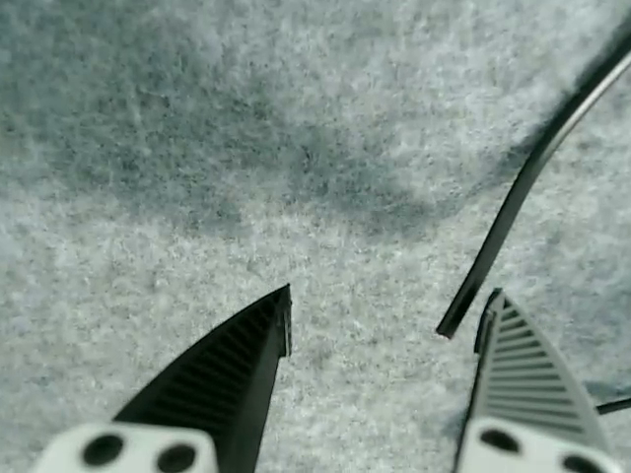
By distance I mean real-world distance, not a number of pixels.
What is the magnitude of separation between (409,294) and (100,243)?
0.10 m

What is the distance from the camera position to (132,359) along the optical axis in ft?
0.53

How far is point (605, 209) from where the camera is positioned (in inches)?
5.11

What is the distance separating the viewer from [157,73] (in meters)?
0.11

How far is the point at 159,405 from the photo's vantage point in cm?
8.3

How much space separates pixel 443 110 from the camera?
0.12 meters

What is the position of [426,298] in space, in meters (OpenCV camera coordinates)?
(0.037, 0.020, 0.147)

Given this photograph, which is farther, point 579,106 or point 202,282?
point 202,282

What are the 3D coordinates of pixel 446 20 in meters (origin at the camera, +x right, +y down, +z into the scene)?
(0.031, -0.051, 0.105)

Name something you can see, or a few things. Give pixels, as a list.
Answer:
- thin rubbery cable (523, 188)

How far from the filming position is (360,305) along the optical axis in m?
0.15

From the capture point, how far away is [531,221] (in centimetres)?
13.2

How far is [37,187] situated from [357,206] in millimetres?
92

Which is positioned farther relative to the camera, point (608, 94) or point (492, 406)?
point (608, 94)

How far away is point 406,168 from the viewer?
0.12 metres

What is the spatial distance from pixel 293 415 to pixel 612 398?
0.407ft

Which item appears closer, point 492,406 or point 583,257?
point 492,406

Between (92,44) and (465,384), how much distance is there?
0.532 feet
